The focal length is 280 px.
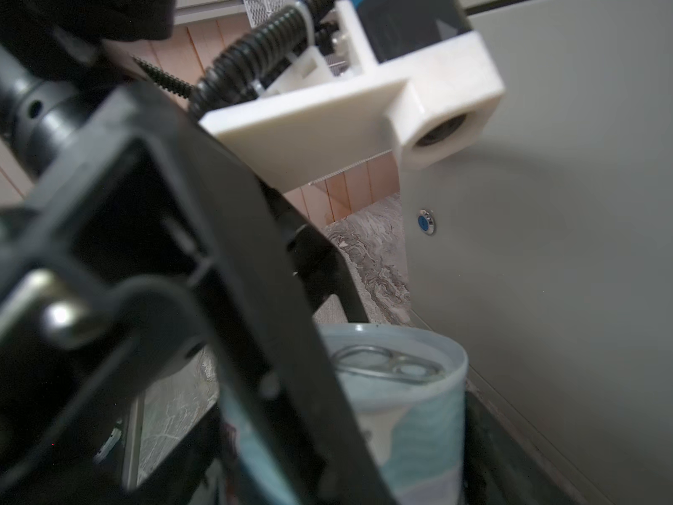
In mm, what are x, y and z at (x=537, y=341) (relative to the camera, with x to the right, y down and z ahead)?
(156, 65, 217)

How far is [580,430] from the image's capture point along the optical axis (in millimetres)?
213

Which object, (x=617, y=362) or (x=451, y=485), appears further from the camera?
(x=617, y=362)

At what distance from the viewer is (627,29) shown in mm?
111

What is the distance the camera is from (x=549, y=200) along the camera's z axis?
16.5 cm

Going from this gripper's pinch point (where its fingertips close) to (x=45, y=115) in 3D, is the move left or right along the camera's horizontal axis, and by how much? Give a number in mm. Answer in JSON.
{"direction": "left", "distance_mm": 88}

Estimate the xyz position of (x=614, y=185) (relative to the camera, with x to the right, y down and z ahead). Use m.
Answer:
(0.136, -0.031, 0.134)

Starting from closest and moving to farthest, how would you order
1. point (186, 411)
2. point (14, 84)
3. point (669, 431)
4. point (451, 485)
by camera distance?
point (451, 485) < point (14, 84) < point (669, 431) < point (186, 411)

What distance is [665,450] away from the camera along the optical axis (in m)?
0.163

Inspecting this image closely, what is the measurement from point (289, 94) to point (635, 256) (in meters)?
0.179

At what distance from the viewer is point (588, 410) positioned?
20.0 cm

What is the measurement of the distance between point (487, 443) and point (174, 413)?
42.9 cm

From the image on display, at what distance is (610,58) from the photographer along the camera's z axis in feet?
0.388

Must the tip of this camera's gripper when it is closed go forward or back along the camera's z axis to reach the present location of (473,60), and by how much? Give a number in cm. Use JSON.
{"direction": "back", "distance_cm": 1.7}

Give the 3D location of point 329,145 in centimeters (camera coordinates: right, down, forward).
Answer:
(-0.2, -3.5, 9.8)

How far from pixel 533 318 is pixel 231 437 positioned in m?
0.227

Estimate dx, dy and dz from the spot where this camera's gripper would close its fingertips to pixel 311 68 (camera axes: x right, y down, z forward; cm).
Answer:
(-1.0, -11.1, 0.6)

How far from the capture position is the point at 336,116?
0.278 ft

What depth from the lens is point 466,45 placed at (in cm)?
7.8

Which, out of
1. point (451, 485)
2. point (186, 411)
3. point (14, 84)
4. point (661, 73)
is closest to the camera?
point (451, 485)

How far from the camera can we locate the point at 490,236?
219 mm

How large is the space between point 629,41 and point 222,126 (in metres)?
0.162

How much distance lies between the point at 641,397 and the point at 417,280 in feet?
0.683

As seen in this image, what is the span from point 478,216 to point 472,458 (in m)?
0.179

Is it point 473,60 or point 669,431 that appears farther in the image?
point 669,431

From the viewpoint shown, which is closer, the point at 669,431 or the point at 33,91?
the point at 33,91

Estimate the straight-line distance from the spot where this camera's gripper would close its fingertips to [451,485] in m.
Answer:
0.040
